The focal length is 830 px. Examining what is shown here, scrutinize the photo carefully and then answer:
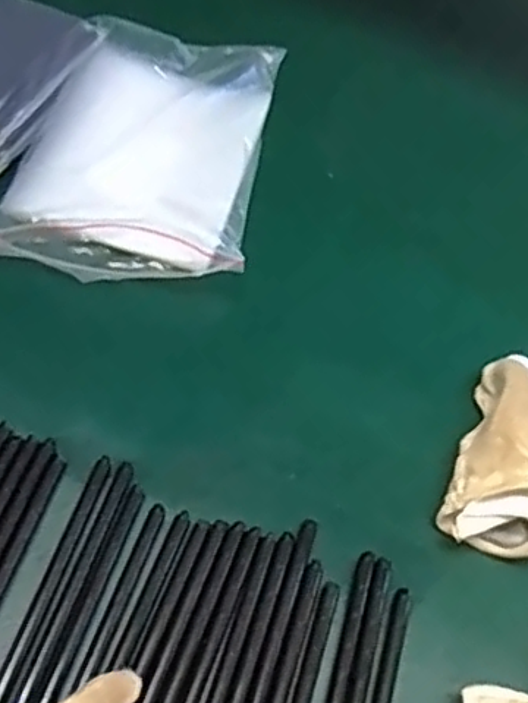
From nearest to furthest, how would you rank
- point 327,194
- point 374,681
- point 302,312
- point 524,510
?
point 374,681, point 524,510, point 302,312, point 327,194

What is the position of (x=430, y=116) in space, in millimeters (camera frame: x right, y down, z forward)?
(127, -181, 637)

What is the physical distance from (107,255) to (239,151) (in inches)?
4.90

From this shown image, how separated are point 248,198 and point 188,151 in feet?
0.16

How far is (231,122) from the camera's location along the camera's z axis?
570mm

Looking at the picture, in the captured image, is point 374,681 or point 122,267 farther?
point 122,267

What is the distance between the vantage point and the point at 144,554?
15.13 inches

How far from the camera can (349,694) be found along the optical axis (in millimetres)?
362

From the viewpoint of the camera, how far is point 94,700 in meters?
0.33

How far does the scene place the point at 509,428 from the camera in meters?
0.42

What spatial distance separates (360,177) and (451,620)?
12.37 inches

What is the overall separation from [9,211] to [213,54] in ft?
0.72

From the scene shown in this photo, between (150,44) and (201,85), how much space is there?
59 mm

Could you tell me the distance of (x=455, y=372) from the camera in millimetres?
500

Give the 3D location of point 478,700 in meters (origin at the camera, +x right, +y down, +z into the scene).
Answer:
(0.089, 0.145, 0.359)

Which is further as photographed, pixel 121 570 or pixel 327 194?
pixel 327 194

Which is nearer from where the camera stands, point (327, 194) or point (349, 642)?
point (349, 642)

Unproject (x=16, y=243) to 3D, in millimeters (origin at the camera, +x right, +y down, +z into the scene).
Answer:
(-143, -62, 474)

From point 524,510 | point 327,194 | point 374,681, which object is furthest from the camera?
point 327,194

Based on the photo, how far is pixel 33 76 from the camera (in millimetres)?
544

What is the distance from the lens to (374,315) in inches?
20.17

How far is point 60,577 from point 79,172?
0.842 feet

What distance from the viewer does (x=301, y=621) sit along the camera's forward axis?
14.89 inches
